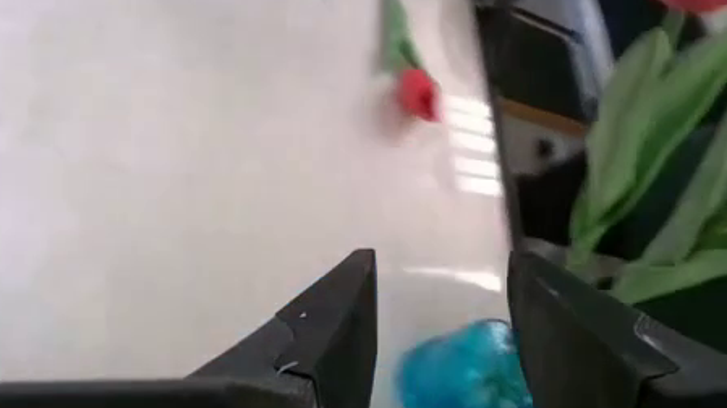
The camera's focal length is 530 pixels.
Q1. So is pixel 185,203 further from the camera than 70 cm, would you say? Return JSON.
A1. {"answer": false}

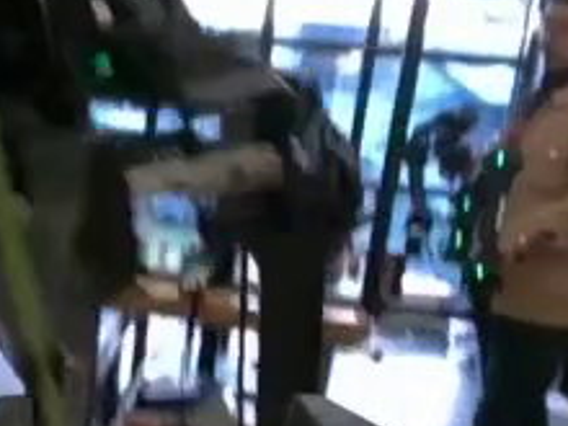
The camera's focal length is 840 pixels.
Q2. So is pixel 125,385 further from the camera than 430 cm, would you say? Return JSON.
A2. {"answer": false}

